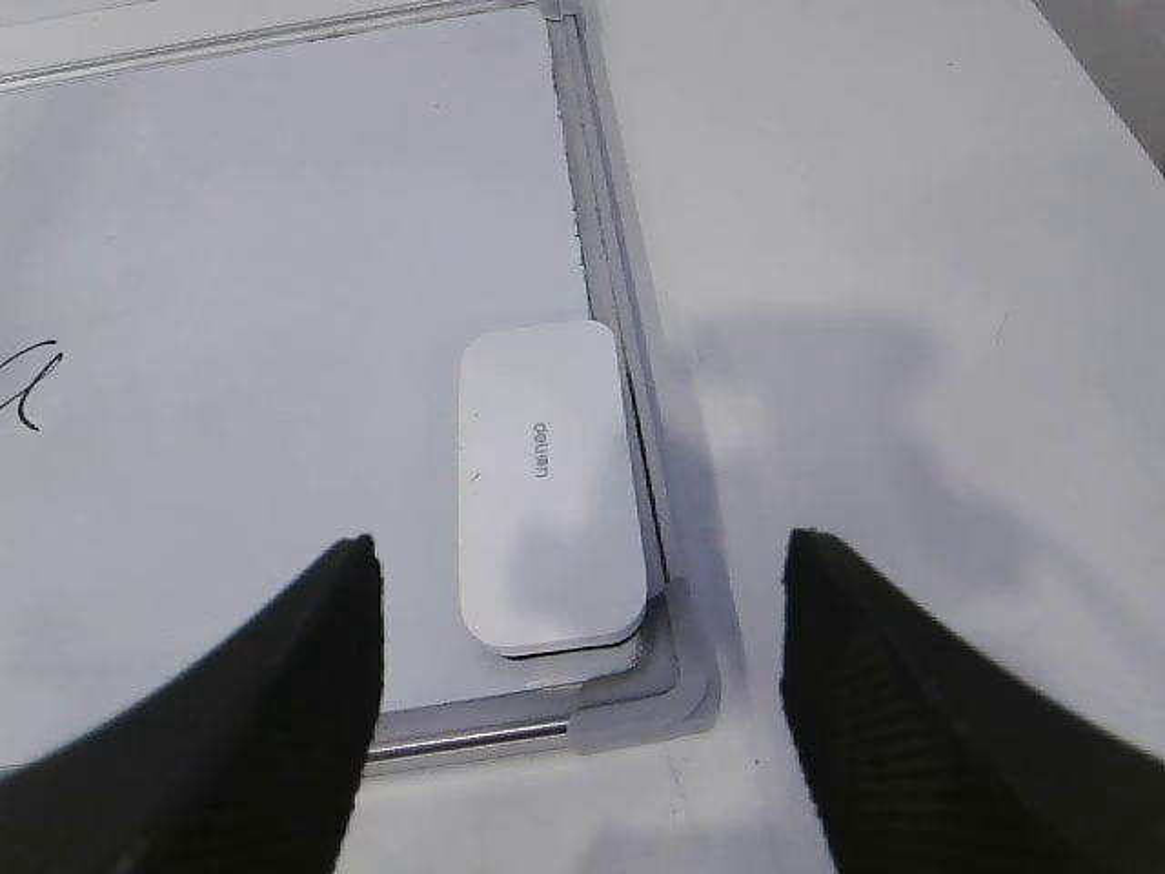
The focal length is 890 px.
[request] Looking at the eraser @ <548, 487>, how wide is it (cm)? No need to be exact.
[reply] The real width of the eraser @ <548, 487> is roughly 6 cm.
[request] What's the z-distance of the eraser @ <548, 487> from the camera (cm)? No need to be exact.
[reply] Measured from the camera, the eraser @ <548, 487> is 29 cm away.
